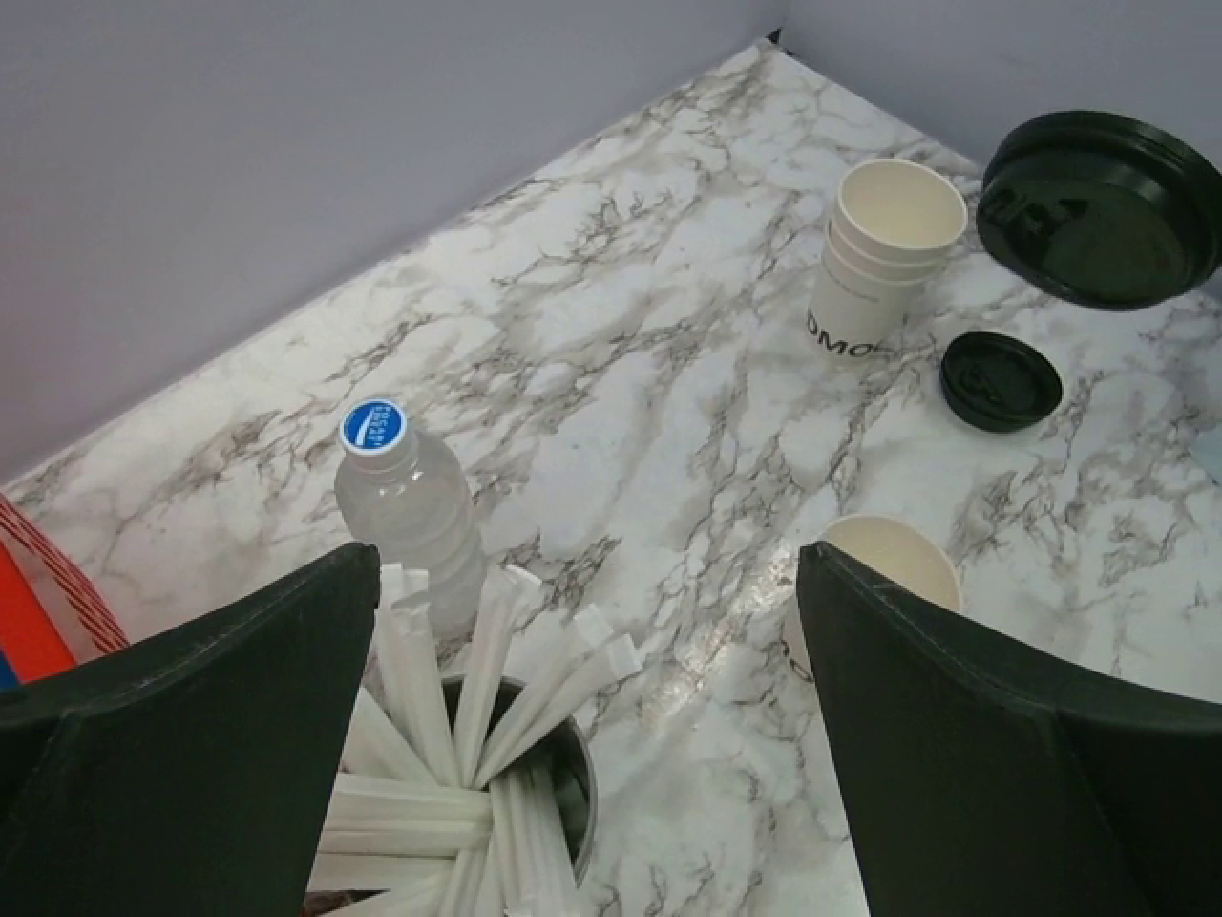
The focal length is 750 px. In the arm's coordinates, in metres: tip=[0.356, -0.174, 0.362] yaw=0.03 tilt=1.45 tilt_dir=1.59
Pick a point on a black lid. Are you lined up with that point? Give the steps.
Black lid: at (1100, 209)
Spot straight below the gripper: (589, 762)
Offset right in the picture ≈ 0.179 m
Offset up in the picture ≈ 0.153 m
Picture right, in the arm's axes = (cos(yaw), sin(yaw)) = (cos(0.03), sin(0.03)) = (1.000, 0.030)
Picture up, in the arm's axes = (-sin(yaw), cos(yaw)) = (-0.030, 1.000)
Move = offset right * picture right + offset up * picture up = 0.179 * (1.000, 0.030) + 0.153 * (-0.030, 1.000) = (0.174, 0.158) m
Target = tip + move = (0.356, -0.174) + (0.174, 0.158) = (0.530, -0.016) m
Distance to move = sqrt(0.174^2 + 0.158^2) = 0.235 m
Lined up (within 0.02 m)? 0.235 >= 0.02, so no
